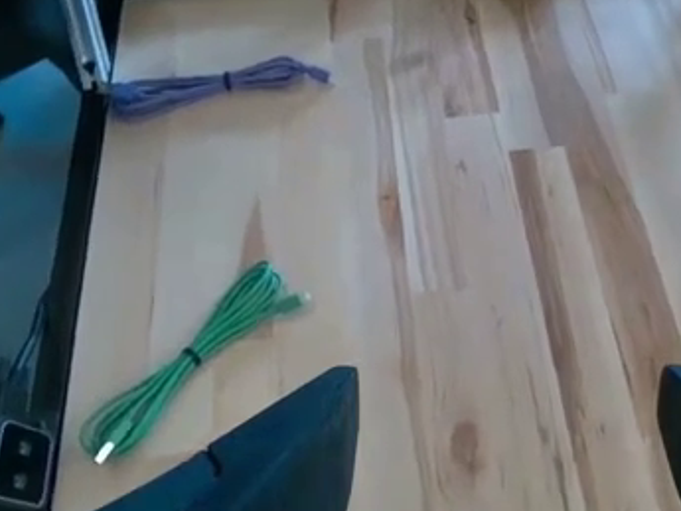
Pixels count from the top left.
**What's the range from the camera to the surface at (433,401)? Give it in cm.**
approx. 39.8 centimeters

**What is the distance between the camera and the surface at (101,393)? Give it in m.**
approx. 0.439 meters

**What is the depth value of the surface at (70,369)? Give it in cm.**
approx. 45.2 centimeters

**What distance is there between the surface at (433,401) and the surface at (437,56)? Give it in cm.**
approx. 30.2 centimeters

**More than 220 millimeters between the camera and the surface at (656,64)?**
yep

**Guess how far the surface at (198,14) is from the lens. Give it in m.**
approx. 0.611 meters

